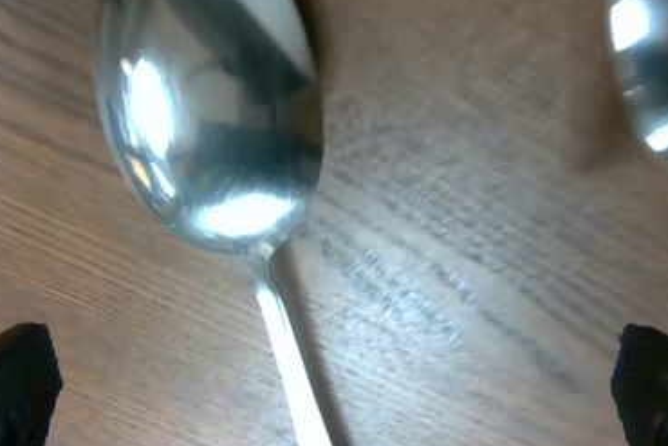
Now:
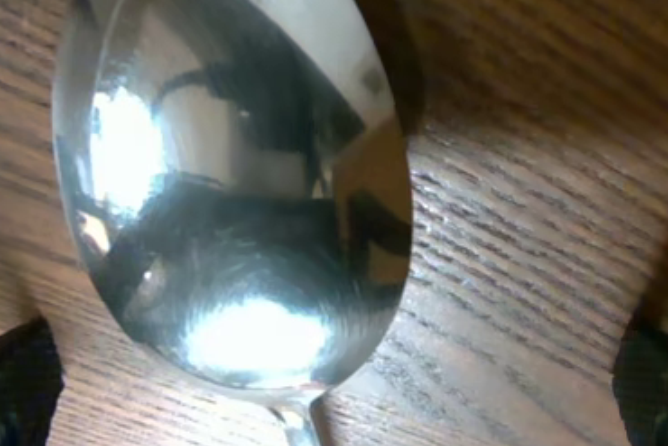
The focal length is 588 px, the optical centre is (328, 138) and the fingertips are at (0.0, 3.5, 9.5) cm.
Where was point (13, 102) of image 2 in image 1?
[73, 51]
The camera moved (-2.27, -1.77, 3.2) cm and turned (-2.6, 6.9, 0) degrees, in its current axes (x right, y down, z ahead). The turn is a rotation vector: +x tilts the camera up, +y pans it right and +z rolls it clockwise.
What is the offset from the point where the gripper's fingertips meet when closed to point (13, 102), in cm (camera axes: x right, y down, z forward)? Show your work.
Same point in image 1: (73, 51)
Lens distortion: small
Without the rotation = (73, 51) rotated by (2.6, -6.9, 0) degrees = (-19, 17)
Shift in y = 17 - 102 = -85 px
Pixels from centre = 17 - 138 = -121 px
Depth = (focal length × move down - pixels from centre × move ahead) / shift = (588 × (-1.77) - (-121) × 3.2) / (-85) = (-1040.76 - (-387.2)) / (-85) = -653.56 / (-85) = 7.7 cm
Right of the camera = (x - centre x) × depth / focal length = (13 - 328) × 7.7 / 588 = -4.1 cm
Down from the camera = (y - centre y) × depth / focal length = (102 - 138) × 7.7 / 588 = -0.5 cm
Offset = (right, down, depth) - fingertips = (-4.1, -0.5, 7.7) - (0.0, 3.5, 9.5) = (-4.1, -4.0, -1.8) cm
Between the fingers? no
